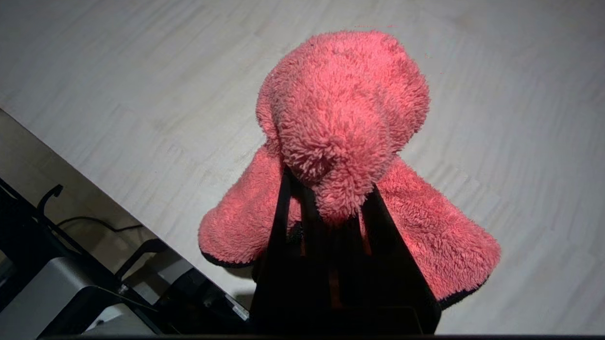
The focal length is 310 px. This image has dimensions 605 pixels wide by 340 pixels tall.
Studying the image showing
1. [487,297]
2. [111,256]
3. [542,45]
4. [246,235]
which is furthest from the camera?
[111,256]

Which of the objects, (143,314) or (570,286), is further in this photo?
(143,314)

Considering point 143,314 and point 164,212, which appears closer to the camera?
point 164,212

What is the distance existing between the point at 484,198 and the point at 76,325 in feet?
1.41

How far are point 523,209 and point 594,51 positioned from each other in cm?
18.6

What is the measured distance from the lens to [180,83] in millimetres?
263

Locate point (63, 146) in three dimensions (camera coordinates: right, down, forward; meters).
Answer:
(-0.193, -0.019, 0.251)

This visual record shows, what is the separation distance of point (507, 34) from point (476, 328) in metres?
0.28

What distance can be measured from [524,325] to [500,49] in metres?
0.26

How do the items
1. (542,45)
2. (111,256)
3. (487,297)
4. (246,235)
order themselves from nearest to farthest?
(246,235)
(487,297)
(542,45)
(111,256)

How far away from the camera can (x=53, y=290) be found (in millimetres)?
337

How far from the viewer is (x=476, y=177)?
0.28m

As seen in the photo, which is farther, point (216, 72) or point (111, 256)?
point (111, 256)

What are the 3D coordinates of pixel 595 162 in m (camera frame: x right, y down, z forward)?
(0.264, -0.006, 0.280)

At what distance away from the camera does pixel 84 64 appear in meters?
0.27

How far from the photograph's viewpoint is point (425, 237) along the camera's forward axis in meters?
0.12

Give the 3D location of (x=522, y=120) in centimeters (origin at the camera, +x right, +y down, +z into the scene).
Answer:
(20.6, -4.6, 29.2)

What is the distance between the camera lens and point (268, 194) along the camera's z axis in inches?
5.20

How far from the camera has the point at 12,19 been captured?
281mm

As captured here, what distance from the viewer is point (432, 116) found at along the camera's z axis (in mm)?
292

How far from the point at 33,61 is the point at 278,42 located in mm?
212

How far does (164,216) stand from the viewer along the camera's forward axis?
0.26 m

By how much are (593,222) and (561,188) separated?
0.119ft
